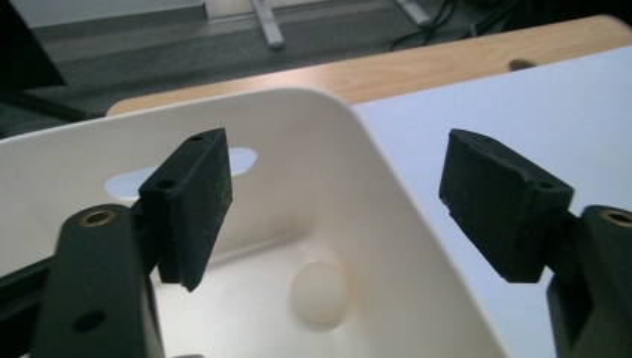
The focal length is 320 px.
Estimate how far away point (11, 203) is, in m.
0.154
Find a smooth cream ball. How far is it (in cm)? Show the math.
Pixel: (319, 294)
Edge pixels: (319, 261), (319, 322)
Apparent size = 322 - 261 = 61 px
True size ≈ 4.3 cm
Distance = focal length × true size / apparent size = 320 × 4.3 / 61 = 22.6 cm
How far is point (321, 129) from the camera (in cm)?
17.3
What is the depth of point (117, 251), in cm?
6.2
